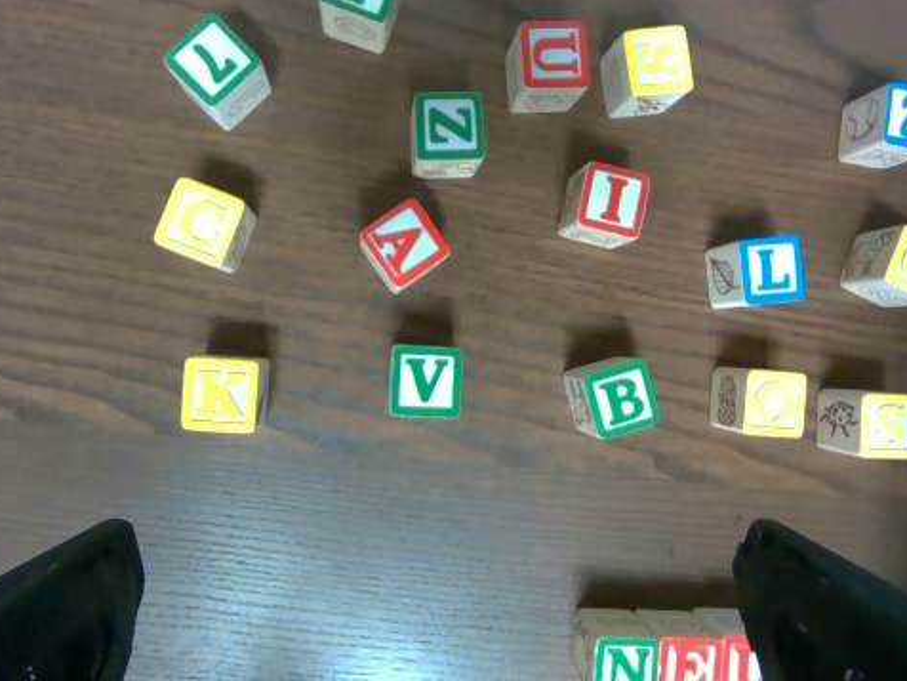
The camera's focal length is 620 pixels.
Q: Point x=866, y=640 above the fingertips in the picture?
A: No
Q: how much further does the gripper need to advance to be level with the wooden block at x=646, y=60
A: 23.2 cm
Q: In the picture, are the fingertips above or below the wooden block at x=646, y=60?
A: Below
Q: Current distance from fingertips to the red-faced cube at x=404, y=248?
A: 18.4 cm
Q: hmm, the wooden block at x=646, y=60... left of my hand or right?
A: Right
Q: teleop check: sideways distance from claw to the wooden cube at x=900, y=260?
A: Right by 22.1 cm
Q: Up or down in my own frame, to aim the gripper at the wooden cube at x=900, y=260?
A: Down
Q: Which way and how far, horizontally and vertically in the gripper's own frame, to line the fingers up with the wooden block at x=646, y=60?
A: Right by 9.6 cm and up by 6.3 cm
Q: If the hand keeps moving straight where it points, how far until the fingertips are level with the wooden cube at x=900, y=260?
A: 20.6 cm
